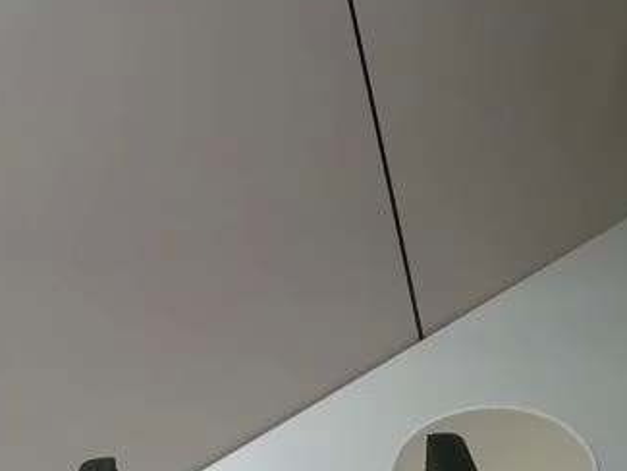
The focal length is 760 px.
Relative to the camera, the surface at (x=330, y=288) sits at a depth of 57.7 centimetres.
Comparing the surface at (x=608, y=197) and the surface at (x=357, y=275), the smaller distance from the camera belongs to the surface at (x=357, y=275).
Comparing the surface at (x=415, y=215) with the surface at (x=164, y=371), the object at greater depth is the surface at (x=415, y=215).
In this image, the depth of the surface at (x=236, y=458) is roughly 54.2 centimetres.
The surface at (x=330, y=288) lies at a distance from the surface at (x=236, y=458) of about 14.1 centimetres.
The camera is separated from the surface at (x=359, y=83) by 55.3 centimetres.
